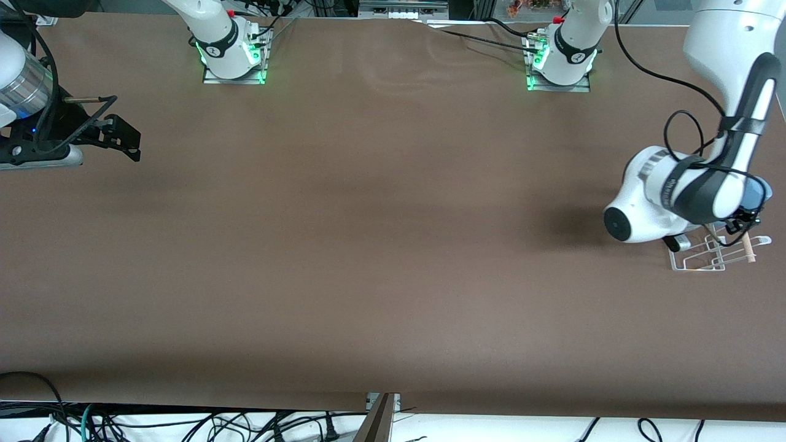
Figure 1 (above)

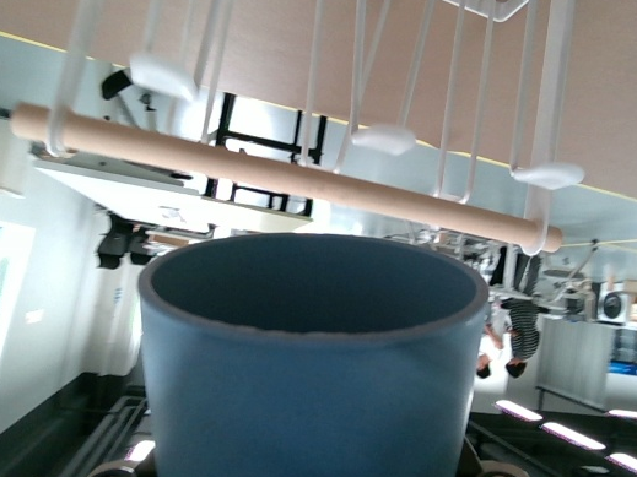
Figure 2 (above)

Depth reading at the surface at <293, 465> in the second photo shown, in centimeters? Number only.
7.9
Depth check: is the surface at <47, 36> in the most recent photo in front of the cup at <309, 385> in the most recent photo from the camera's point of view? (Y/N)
N
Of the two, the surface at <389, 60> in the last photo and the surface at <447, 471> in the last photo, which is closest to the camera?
surface at <447, 471> in the last photo
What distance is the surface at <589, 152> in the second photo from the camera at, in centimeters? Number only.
57.0
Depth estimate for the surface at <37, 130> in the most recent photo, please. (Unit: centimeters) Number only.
18.8
